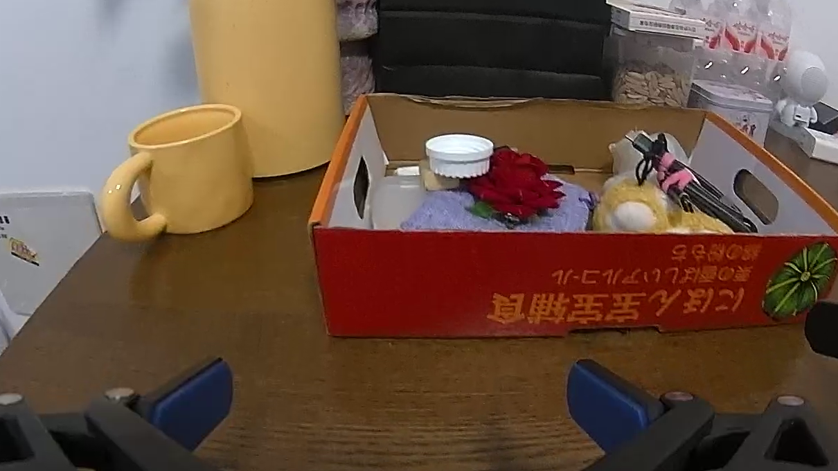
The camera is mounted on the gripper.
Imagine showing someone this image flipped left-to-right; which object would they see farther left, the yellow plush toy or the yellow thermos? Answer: the yellow plush toy
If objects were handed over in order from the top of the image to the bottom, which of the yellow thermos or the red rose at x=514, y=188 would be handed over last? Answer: the red rose
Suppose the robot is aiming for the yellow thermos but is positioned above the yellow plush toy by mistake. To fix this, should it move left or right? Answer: left
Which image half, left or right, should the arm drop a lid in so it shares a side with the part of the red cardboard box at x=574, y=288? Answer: right
